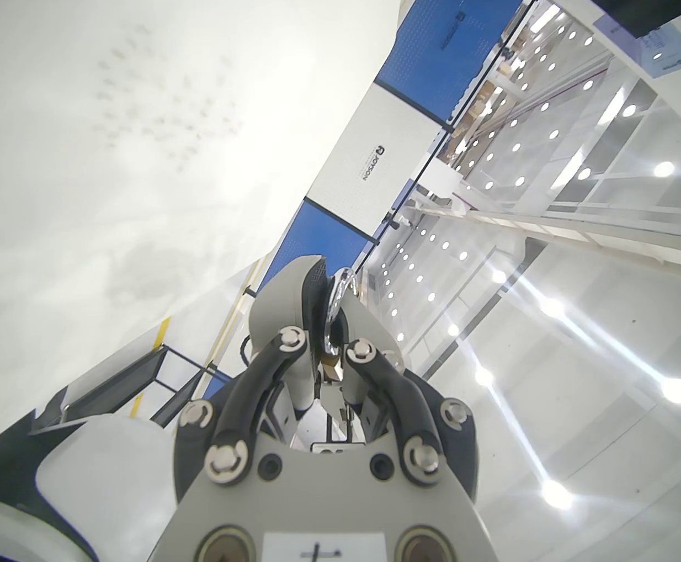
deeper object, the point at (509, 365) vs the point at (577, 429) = point at (509, 365)
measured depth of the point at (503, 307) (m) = 8.43
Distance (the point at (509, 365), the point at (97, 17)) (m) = 9.31
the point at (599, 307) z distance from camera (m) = 6.10
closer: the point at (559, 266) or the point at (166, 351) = point at (166, 351)
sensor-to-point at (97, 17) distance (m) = 0.10
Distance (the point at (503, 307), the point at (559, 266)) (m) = 1.91
